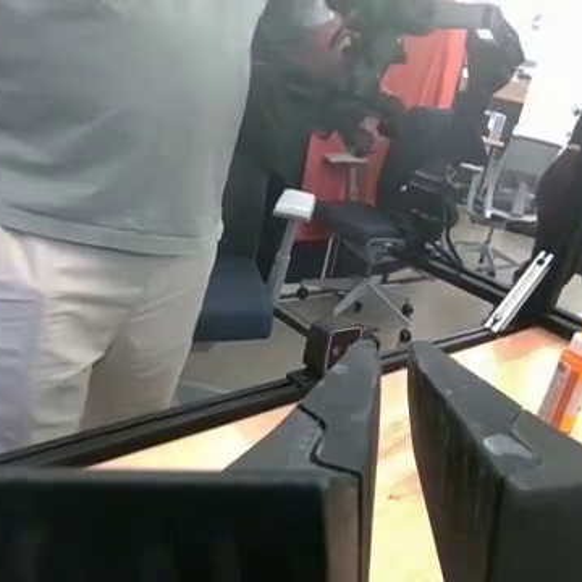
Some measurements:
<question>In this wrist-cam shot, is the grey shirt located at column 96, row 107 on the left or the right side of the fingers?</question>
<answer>Should be left.</answer>
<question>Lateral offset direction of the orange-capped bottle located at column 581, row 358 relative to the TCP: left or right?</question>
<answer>That's right.</answer>
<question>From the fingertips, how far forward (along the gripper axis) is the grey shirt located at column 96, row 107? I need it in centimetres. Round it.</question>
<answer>37 cm.</answer>
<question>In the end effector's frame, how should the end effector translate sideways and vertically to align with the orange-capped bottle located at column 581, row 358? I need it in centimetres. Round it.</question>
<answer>It's 19 cm right and 15 cm down.</answer>
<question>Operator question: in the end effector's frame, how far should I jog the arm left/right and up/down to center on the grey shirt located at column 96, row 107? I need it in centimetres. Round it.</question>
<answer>Move 22 cm left and 5 cm up.</answer>
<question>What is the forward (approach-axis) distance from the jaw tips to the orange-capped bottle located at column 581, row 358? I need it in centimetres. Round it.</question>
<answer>30 cm forward.</answer>
